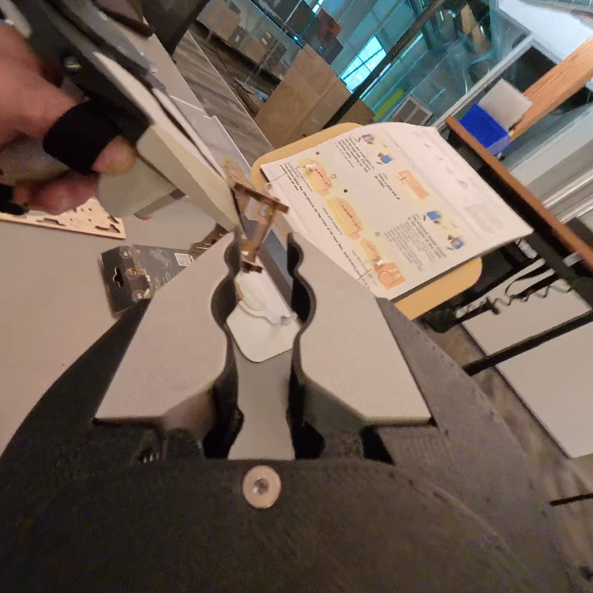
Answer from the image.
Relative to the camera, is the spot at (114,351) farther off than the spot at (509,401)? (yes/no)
No
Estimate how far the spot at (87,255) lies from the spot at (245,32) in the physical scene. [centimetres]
Approximately 584.4 centimeters
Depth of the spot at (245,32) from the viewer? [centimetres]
Approximately 452.2 centimeters
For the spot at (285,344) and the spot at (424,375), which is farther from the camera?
The spot at (285,344)
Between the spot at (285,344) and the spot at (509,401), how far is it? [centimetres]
Approximately 435.6 centimeters
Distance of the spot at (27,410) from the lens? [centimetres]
Approximately 27.1 centimeters
